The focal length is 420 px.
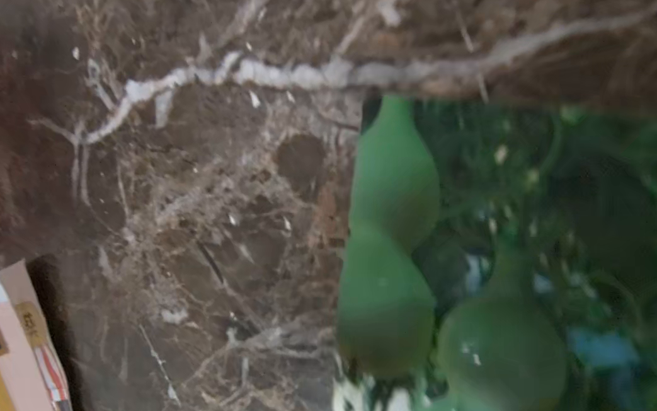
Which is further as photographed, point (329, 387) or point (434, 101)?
point (329, 387)

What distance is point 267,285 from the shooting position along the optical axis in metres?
0.124

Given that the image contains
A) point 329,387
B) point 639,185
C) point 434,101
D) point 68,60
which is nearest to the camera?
point 639,185

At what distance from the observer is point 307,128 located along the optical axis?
0.359 ft

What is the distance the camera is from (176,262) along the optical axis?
14.8cm

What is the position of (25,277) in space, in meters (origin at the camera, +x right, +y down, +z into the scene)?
(-0.156, 0.035, 0.218)

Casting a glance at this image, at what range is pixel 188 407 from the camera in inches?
6.09

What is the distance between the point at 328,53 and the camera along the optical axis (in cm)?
10.4

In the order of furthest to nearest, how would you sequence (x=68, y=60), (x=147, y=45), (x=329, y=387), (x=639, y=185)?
(x=68, y=60)
(x=147, y=45)
(x=329, y=387)
(x=639, y=185)

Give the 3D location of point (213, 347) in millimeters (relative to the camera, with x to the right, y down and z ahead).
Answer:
(-39, 45, 141)

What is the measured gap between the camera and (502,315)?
8.1 cm

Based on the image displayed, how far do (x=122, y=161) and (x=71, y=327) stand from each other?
96 mm

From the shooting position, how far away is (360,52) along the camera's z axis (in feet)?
0.324

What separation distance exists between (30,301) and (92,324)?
0.057 m

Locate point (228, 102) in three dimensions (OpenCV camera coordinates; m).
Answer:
(-0.028, -0.027, 0.125)

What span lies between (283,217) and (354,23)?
48 millimetres

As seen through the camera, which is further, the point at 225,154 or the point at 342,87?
the point at 225,154

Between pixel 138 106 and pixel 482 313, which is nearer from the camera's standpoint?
pixel 482 313

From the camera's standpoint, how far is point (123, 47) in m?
0.150

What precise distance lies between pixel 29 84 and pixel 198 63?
115 millimetres

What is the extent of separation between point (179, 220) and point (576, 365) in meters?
0.120

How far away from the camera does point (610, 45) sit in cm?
7.2

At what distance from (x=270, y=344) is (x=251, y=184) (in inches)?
1.78
